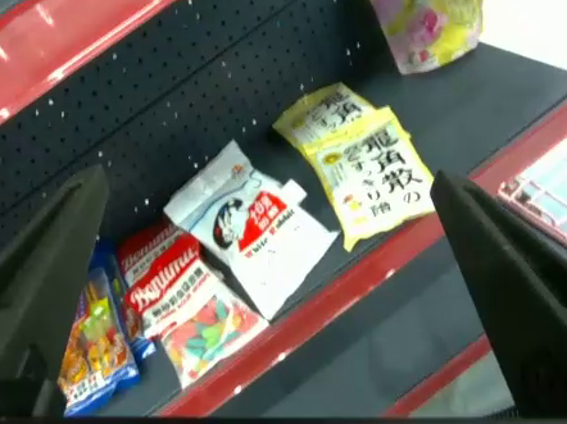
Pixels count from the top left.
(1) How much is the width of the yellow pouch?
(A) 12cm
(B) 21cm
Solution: (A) 12cm
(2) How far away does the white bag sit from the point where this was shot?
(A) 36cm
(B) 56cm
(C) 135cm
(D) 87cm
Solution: (B) 56cm
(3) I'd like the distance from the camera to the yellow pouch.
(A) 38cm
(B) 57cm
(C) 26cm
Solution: (B) 57cm
